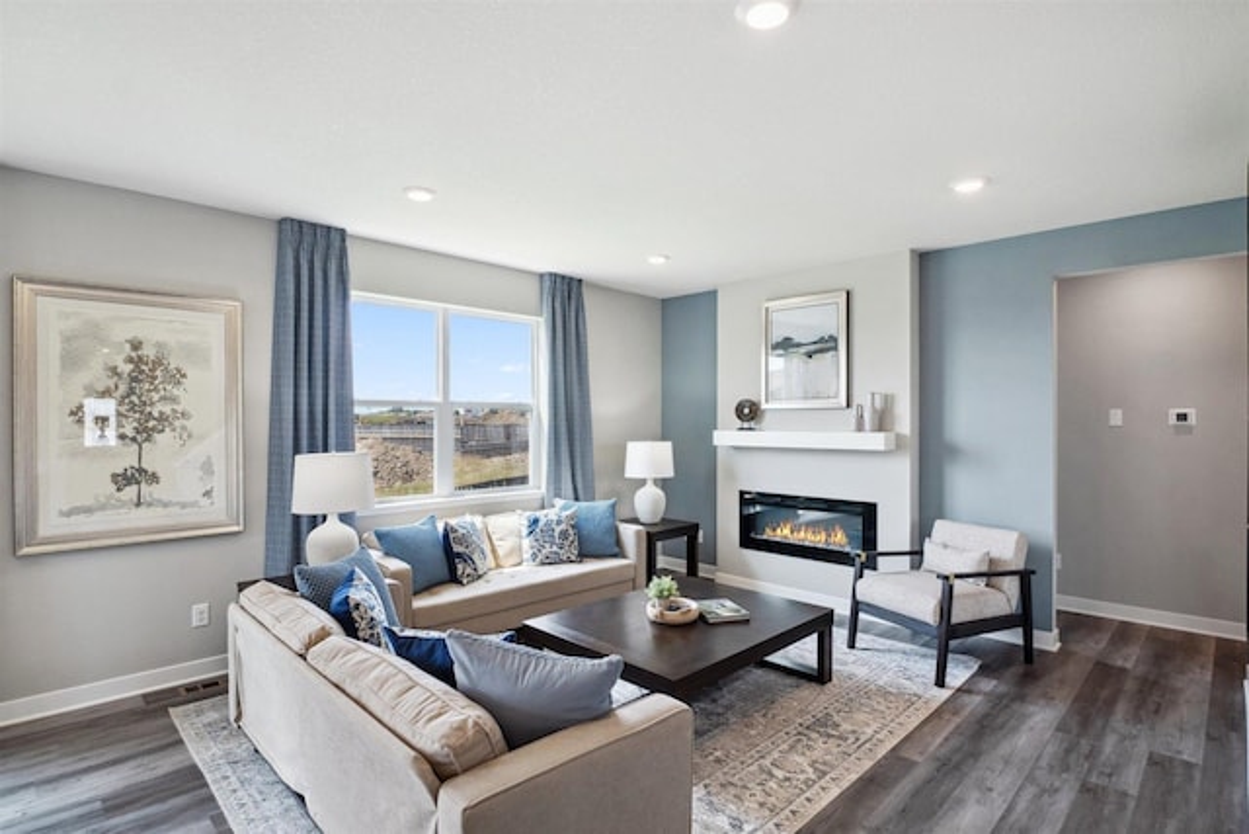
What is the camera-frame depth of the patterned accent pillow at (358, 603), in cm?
236.9
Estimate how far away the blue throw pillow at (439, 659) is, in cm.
191.1
